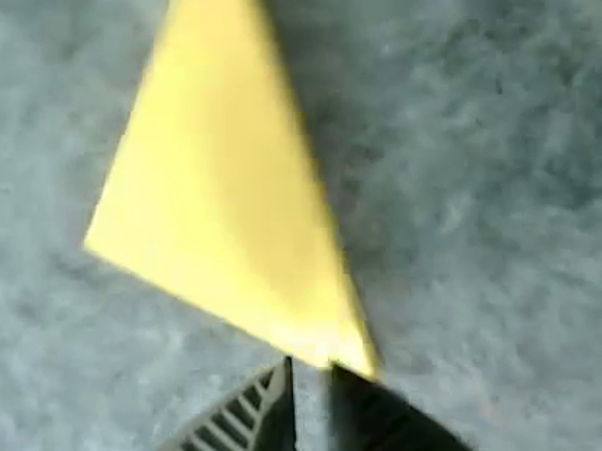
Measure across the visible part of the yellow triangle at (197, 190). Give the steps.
Real span ≈ 4.8 cm
Edges: (90, 225), (308, 154)
Span in the image = √((308 − 90)² + (225 − 154)²) = 229 px
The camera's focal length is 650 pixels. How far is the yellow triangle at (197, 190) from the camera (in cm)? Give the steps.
Distance from the camera = focal length × real span / span in the image = 650 × 4.8 / 229 = 13.6 cm
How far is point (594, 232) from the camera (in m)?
0.129
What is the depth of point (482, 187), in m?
0.127
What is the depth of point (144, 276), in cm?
14.0
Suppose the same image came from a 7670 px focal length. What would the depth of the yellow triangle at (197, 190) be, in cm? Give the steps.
Distance from the camera = focal length × real span / span in the image = 7670 × 4.8 / 229 = 160.8 cm
